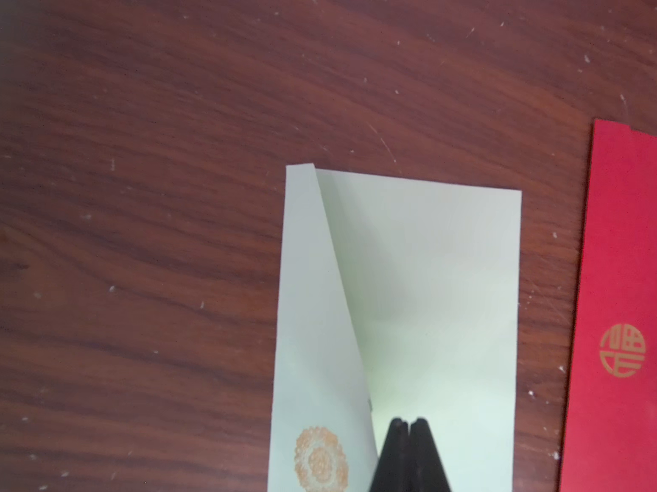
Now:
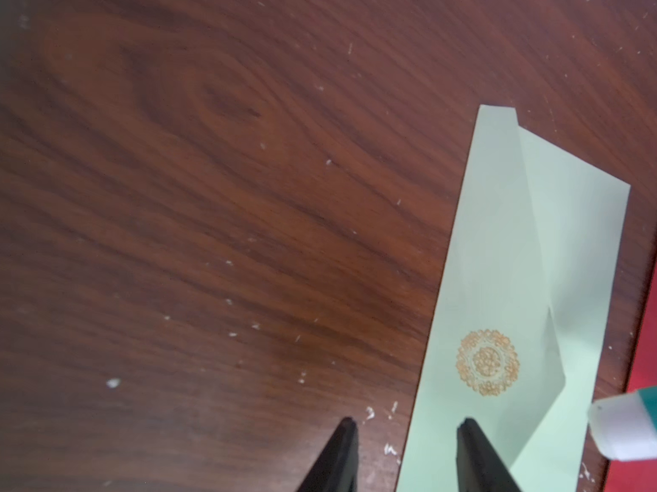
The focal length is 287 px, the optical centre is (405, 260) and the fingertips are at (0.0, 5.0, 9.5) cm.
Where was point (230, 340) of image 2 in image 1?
out of view
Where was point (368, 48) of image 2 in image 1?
[134, 156]
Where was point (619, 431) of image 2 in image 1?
out of view
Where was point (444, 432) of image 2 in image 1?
out of view
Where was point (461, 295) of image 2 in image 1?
[292, 387]
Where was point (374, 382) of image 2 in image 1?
out of view
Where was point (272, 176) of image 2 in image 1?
[53, 321]
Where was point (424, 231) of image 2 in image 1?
[239, 327]
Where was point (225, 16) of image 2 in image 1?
out of view
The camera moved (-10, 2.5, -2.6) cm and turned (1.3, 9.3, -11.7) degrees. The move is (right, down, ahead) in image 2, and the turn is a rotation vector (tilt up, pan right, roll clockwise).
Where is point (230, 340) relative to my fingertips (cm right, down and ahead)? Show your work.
In image 1: out of view, so can't triangulate
Depth by eye ≈ 10.6 cm
Right of the camera ≈ -6.5 cm
Down from the camera ≈ 2.8 cm
Offset = (right, down, depth) − fingertips = (-6.5, 2.8, 10.6) − (0.0, 5.0, 9.5) = (-6.5, -2.2, 1.1) cm
Is that point where the fingertips would close? no
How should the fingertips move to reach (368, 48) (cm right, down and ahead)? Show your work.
In image 1: (134, 156)
Lens distortion: small
Without the rotation = (134, 156) rotated by (-1.3, -9.3, 11.7) degrees = (67, 78)
Shift in x = 67 − 368 = -301 px
Pixels from centre = 67 − 405 = -338 px
Depth = (focal length × move right − pixels from centre × move ahead) / shift = (287 × (-10) − (-338) × (-2.6)) / (-301) = (-2870 − 878.8) / (-301) = -3748.8 / (-301) = 12.5 cm
Right of the camera ≈ -1.6 cm
Down from the camera ≈ -8.7 cm
Offset = (right, down, depth) − fingertips = (-1.6, -8.7, 12.5) − (0.0, 5.0, 9.5) = (-1.6, -13.7, 3.0) cm
Is that point where the fingertips would close? no
